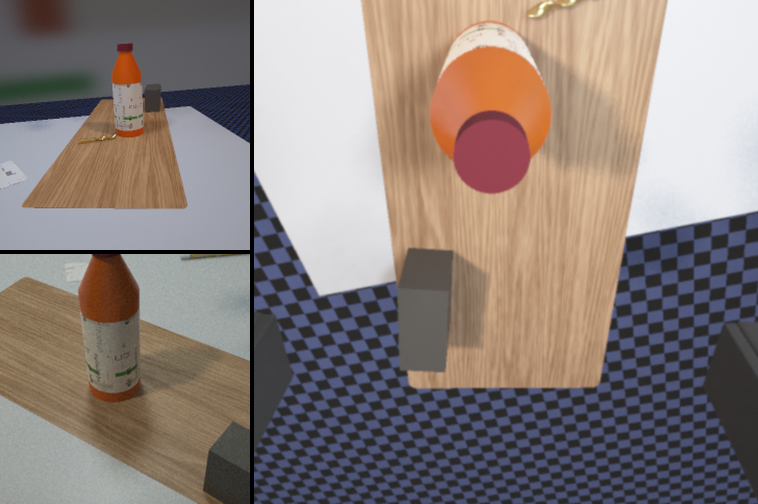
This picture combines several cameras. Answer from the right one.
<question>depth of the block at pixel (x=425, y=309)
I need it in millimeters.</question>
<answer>Around 374 mm.</answer>
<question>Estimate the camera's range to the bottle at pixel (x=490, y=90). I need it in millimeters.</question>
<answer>Around 201 mm.</answer>
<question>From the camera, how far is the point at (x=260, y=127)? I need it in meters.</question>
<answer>Around 0.354 m.</answer>
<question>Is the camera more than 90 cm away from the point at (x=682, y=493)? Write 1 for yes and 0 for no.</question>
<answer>1</answer>
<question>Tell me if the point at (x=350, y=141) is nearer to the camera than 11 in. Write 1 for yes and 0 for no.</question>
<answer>0</answer>
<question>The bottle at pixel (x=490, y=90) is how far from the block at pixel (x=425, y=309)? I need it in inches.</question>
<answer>Around 8.5 in.</answer>
